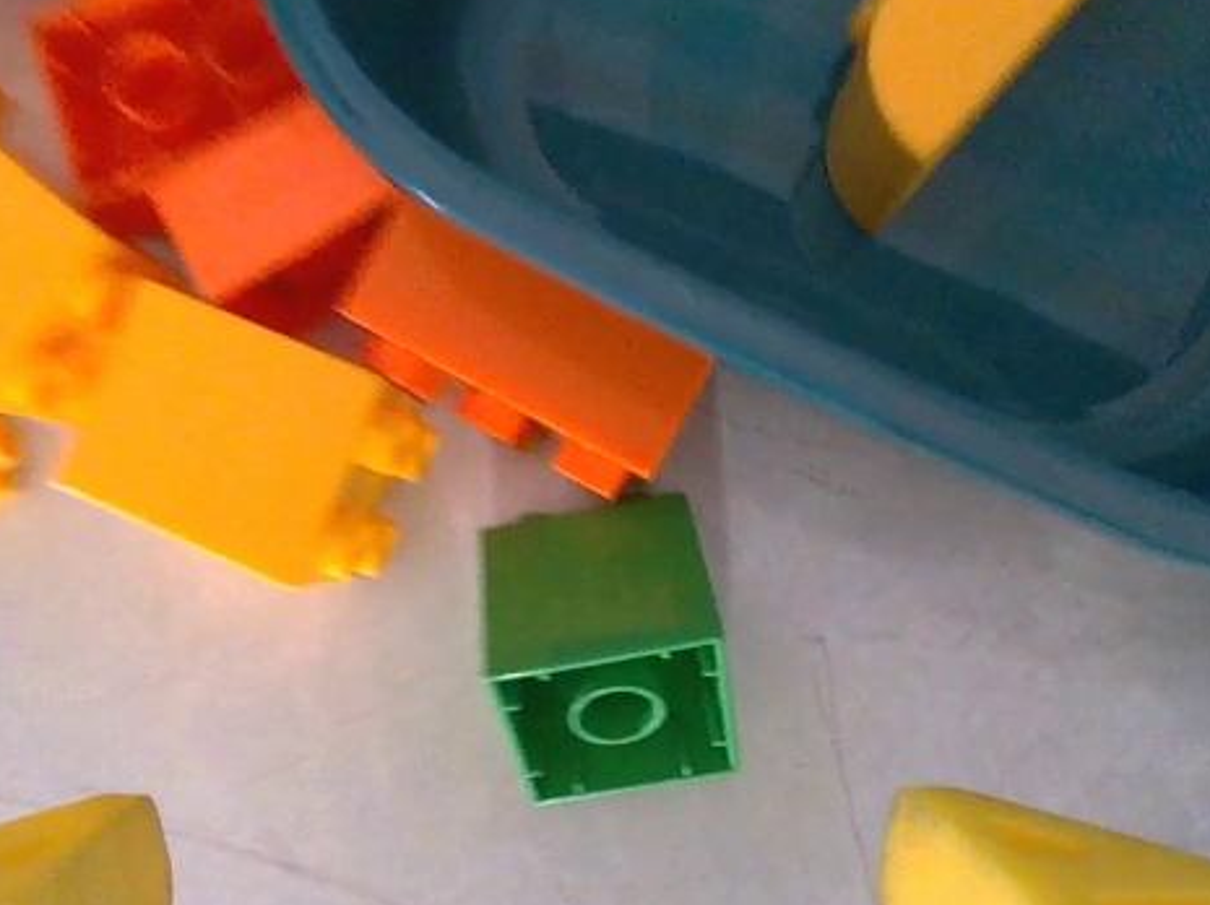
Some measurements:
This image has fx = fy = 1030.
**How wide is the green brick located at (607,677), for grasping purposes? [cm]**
3.1cm

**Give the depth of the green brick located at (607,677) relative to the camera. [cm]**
13.7cm

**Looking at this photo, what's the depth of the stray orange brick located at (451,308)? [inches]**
5.4in

